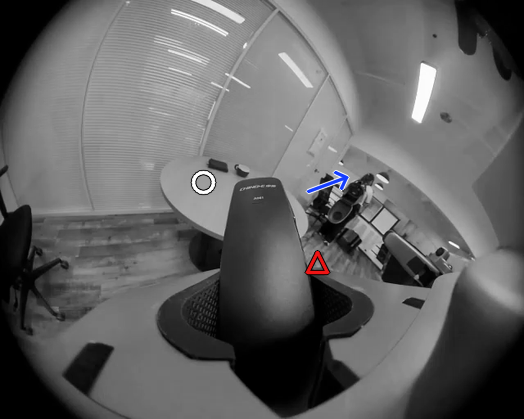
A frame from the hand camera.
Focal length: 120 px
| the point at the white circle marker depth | 61 cm |
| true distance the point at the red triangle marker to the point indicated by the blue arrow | 332 cm |
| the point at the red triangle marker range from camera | 162 cm |
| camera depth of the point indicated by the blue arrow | 357 cm |
